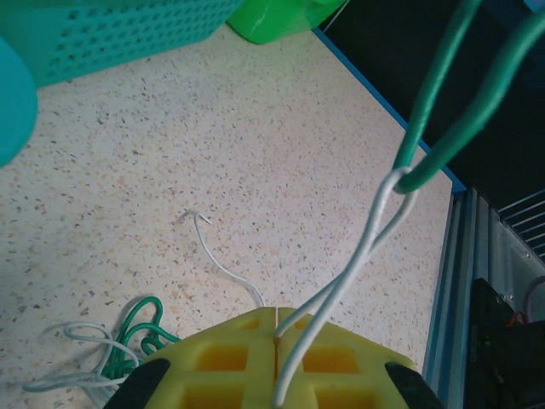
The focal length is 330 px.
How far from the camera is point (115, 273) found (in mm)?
186

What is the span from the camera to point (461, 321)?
34.8 centimetres

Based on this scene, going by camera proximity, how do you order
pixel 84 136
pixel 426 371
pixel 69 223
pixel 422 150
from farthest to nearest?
pixel 422 150
pixel 426 371
pixel 84 136
pixel 69 223

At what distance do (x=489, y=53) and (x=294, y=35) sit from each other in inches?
10.87

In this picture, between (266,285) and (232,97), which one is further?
(232,97)

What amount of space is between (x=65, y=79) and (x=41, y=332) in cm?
16.1

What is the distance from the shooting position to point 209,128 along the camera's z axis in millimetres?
283

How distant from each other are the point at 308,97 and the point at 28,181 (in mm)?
306

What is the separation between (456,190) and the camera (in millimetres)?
556

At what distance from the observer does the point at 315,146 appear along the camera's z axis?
1.175ft

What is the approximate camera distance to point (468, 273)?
0.406 meters

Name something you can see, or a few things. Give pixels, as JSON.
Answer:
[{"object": "green cable", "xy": [427, 97]}, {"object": "doubled pale white cable", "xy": [358, 256]}]

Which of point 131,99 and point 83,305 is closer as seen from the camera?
point 83,305

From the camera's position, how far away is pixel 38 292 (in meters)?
0.162

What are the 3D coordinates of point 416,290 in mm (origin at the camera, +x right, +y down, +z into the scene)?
(146, 88, 334)

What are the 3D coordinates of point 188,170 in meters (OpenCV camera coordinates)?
(-0.063, -0.025, 0.249)

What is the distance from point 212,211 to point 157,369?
18.6cm

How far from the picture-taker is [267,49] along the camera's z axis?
403 mm
